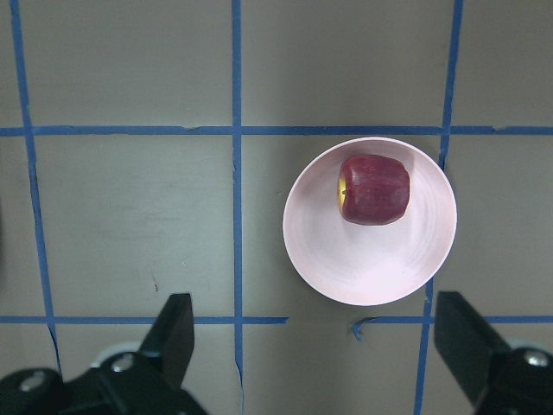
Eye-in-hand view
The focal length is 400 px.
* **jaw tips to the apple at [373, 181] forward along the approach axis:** 0.246 meters
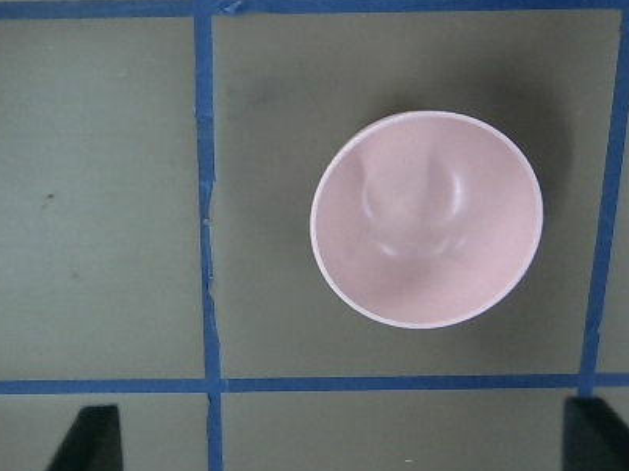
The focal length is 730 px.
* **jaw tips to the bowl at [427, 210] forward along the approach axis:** 0.265 meters
